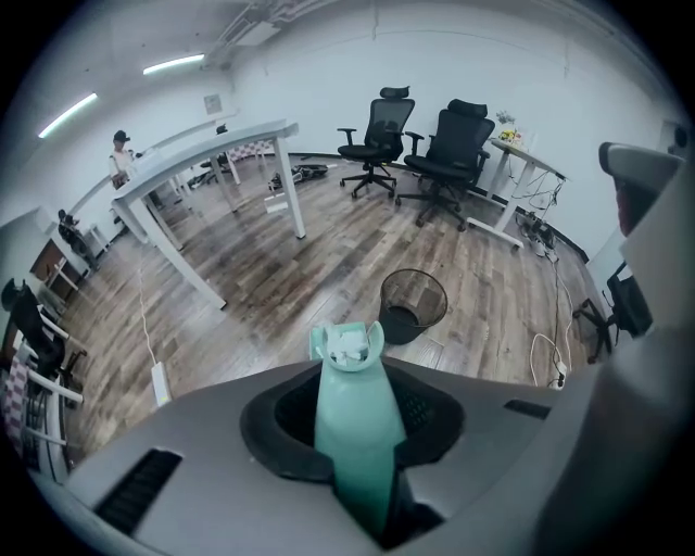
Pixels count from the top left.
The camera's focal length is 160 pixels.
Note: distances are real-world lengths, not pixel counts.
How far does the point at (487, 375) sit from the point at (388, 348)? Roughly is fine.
50 centimetres
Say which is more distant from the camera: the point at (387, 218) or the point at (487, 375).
The point at (387, 218)
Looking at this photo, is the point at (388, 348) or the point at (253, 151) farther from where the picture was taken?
The point at (253, 151)
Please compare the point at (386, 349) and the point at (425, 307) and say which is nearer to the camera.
The point at (386, 349)
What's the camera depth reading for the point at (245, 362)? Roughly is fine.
63 centimetres
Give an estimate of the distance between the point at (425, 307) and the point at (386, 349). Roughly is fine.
30 centimetres
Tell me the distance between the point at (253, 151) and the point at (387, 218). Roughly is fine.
265 centimetres
